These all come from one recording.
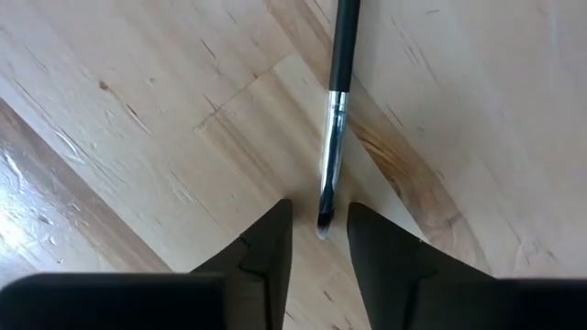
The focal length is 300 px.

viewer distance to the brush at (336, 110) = 0.09 meters
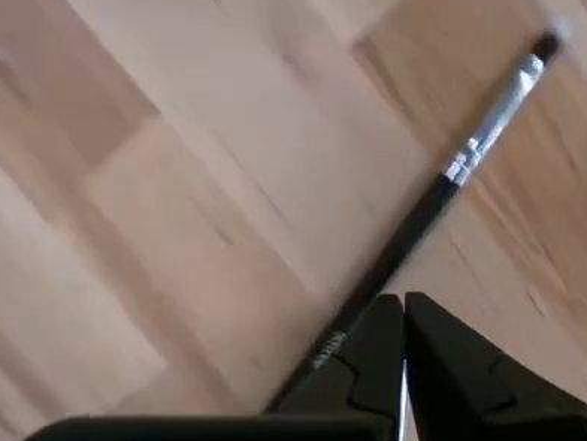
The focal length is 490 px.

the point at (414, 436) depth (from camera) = 0.12 meters
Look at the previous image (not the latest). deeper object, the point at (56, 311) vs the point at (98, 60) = The point at (98, 60)
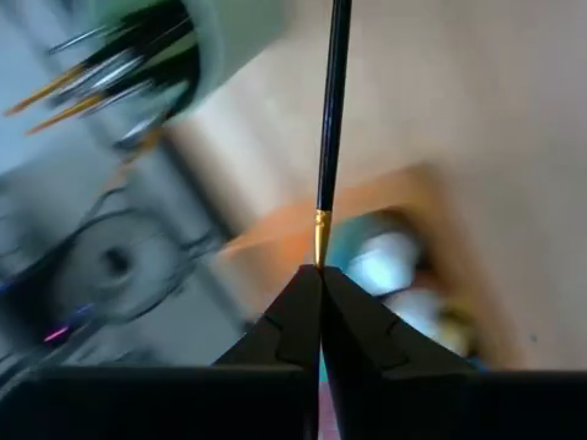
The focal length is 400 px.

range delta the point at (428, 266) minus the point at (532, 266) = -0.04 meters
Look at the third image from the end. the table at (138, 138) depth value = 0.10 meters
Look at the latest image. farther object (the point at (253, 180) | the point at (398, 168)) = The point at (253, 180)
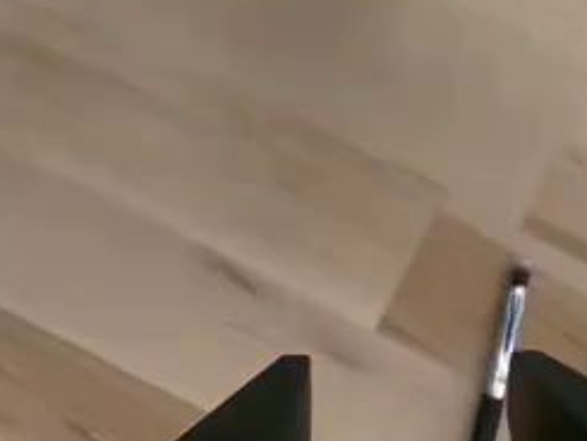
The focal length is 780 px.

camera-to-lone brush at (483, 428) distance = 0.22 meters
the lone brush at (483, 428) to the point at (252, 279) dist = 0.08 meters
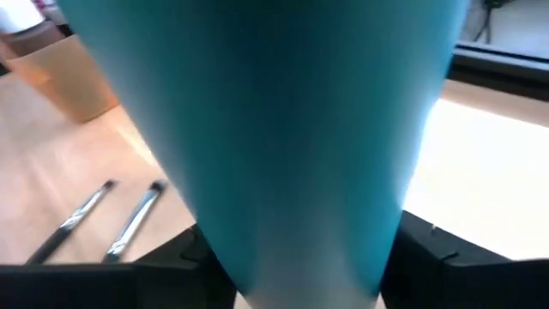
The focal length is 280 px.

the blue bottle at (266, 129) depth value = 0.04 meters
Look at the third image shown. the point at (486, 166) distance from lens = 0.26 meters
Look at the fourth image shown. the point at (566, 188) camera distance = 0.21 meters
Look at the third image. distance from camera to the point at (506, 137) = 0.25 meters
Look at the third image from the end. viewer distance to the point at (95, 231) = 1.68 meters
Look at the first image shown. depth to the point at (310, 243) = 0.11 meters
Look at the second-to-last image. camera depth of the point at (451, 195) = 0.21 meters
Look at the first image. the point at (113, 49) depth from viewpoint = 0.09 meters
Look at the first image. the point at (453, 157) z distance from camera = 0.10 meters
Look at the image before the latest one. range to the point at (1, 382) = 0.23 meters
